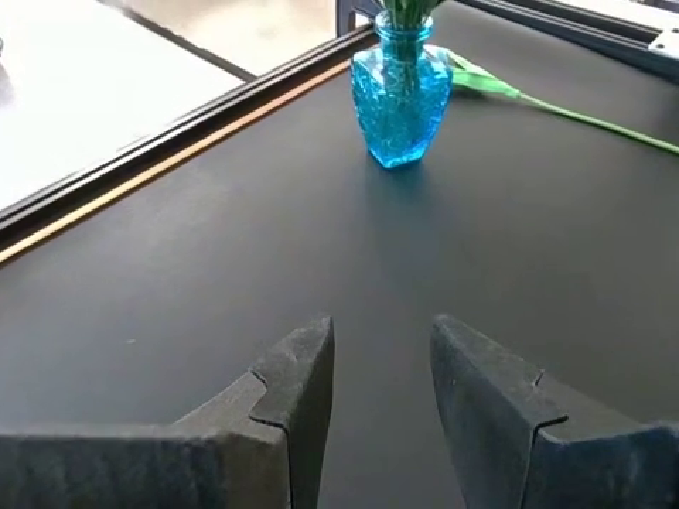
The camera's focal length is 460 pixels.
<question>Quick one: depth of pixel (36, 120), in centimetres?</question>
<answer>209.6 cm</answer>
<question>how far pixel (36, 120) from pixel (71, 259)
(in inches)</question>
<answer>85.0 in</answer>
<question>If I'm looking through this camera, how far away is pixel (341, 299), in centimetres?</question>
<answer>34.5 cm</answer>
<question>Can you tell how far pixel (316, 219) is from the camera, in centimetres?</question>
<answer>40.0 cm</answer>
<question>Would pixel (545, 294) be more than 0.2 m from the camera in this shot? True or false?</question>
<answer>true</answer>
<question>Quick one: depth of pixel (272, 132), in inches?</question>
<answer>19.1 in</answer>
